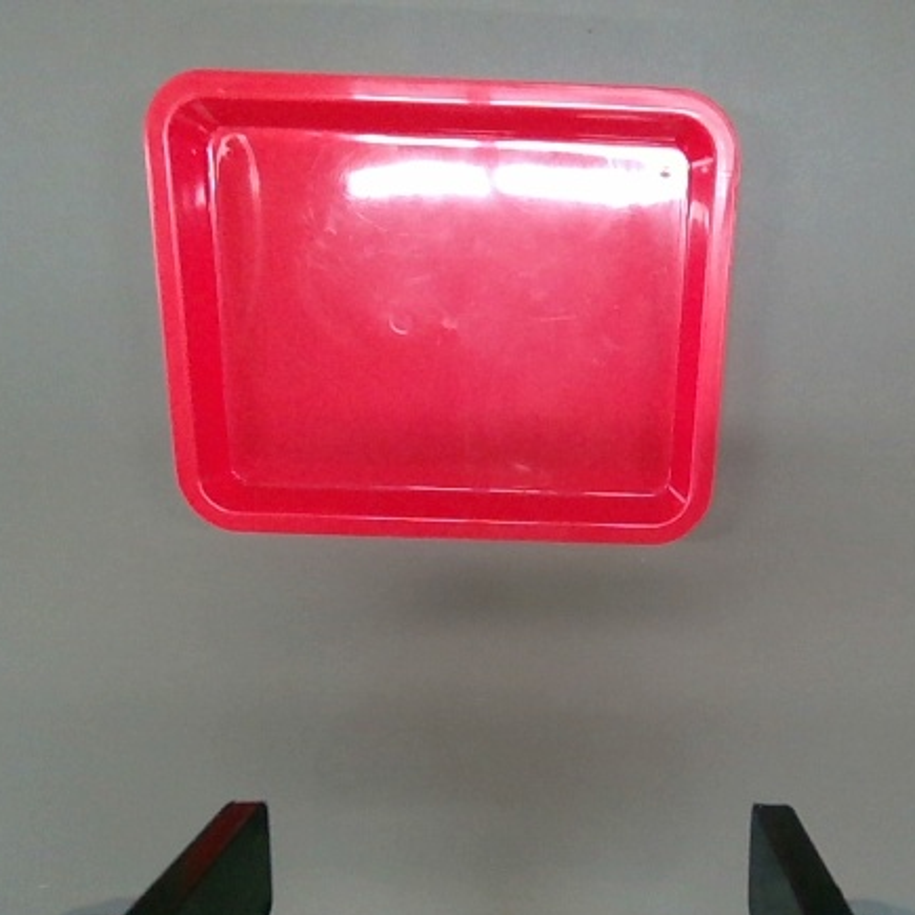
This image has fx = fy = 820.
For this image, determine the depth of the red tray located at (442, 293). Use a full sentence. Seen from the camera, the red tray lies at a depth of 50.3 centimetres.
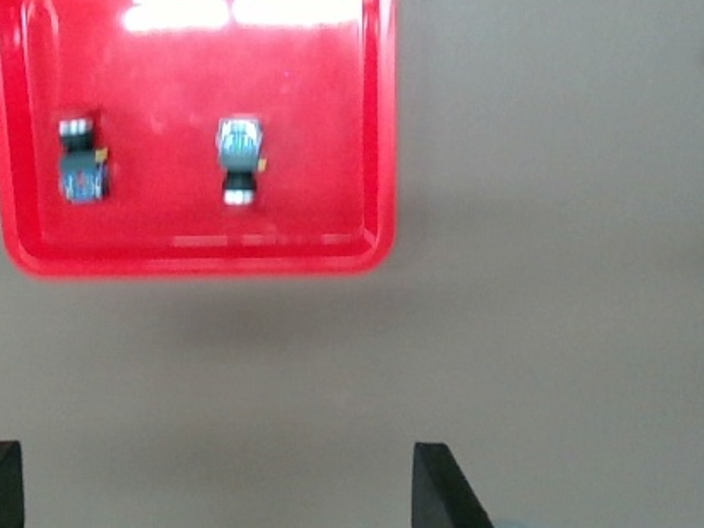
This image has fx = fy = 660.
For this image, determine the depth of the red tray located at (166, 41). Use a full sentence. Seen from the camera, the red tray lies at a depth of 55.6 centimetres.
